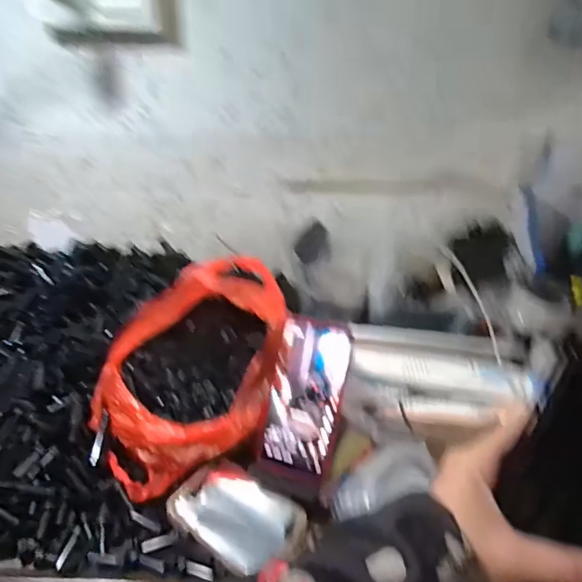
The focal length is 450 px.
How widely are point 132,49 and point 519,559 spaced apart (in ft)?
2.421

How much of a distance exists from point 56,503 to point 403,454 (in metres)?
0.377

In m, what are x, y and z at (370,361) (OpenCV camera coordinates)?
(0.117, 0.104, 0.667)

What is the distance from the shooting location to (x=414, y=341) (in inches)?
26.65

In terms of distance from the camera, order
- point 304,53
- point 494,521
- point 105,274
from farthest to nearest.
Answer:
point 105,274, point 304,53, point 494,521

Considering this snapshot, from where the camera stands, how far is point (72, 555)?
1.489 ft

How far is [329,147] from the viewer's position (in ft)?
2.400

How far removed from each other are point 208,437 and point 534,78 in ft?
2.118

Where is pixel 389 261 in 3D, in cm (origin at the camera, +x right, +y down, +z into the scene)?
(14.6, -4.3, 67.2)

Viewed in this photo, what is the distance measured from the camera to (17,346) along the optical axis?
2.317ft

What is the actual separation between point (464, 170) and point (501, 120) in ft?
0.284

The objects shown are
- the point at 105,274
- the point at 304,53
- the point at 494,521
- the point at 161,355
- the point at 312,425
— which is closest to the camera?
the point at 494,521

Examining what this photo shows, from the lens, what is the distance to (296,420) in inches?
19.31

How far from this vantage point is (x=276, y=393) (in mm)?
500

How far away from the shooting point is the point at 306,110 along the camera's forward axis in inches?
27.95

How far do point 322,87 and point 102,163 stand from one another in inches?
16.16

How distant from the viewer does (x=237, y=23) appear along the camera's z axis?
65.2cm

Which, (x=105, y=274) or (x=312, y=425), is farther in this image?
(x=105, y=274)

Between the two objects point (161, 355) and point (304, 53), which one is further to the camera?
point (304, 53)

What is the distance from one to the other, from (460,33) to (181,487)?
687 millimetres

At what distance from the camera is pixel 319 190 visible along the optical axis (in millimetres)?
762

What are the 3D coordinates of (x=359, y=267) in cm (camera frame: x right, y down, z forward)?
(10.4, -3.6, 69.0)

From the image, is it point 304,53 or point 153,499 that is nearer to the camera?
point 153,499
